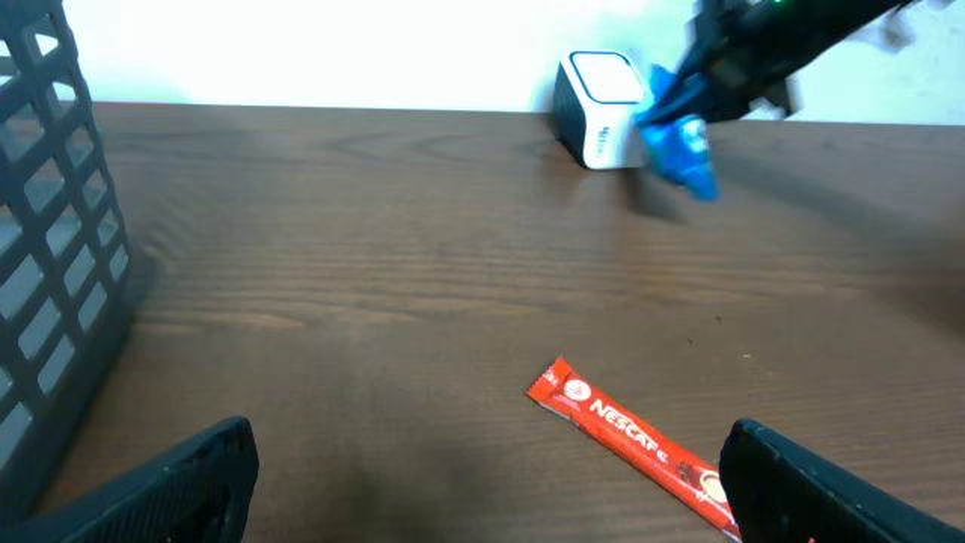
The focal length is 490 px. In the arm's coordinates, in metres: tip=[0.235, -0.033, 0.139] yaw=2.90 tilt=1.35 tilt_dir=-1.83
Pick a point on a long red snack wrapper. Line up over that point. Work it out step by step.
Long red snack wrapper: at (561, 391)
Going straight down, the gripper lands: below the picture
Offset right in the picture ~ 0.059 m
Offset up in the picture ~ 0.125 m
Picture right, in the arm's axes = (cos(yaw), sin(yaw)) = (cos(2.90), sin(2.90)) = (-0.971, 0.239)
Picture up, in the arm's axes = (-sin(yaw), cos(yaw)) = (-0.239, -0.971)
Move = offset right * picture right + offset up * picture up = 0.059 * (-0.971, 0.239) + 0.125 * (-0.239, -0.971) = (-0.087, -0.107) m
New position = tip + move = (0.235, -0.033) + (-0.087, -0.107) = (0.148, -0.140) m
Length of the move = sqrt((-0.087)**2 + (-0.107)**2) = 0.138 m
Lined up before the move (within 0.02 m)? 0.138 >= 0.02, so no
